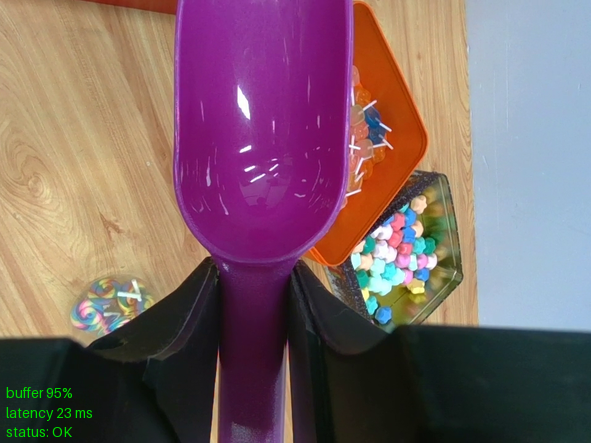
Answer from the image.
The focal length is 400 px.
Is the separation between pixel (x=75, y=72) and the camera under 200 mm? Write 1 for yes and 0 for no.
0
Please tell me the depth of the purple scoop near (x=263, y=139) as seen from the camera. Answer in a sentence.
I'd say 113 mm.
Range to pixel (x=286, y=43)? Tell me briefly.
Looks like 111 mm.
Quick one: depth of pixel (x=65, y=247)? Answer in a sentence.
I'd say 292 mm.
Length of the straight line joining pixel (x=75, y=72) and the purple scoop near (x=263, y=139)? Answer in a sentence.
It comes to 235 mm.
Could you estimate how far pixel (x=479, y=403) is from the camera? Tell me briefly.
Around 32 mm.
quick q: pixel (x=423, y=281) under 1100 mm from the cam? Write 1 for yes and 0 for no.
1
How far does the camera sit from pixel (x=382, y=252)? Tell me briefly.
503 mm from the camera.
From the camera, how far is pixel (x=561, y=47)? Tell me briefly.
Roughly 473 mm.
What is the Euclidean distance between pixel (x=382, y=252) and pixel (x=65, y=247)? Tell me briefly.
355 mm
